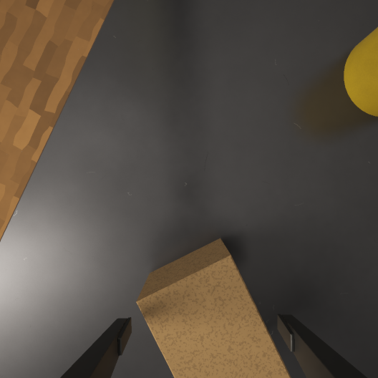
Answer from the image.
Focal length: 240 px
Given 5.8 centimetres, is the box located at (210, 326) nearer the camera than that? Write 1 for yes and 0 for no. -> 0
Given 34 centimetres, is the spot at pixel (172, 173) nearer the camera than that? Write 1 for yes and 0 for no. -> 1
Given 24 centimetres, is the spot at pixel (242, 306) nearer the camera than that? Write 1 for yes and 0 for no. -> 1
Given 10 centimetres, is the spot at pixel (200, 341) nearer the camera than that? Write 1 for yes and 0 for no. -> 0
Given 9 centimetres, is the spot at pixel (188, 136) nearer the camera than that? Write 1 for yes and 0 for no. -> 0
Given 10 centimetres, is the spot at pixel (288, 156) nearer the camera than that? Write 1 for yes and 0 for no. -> 0
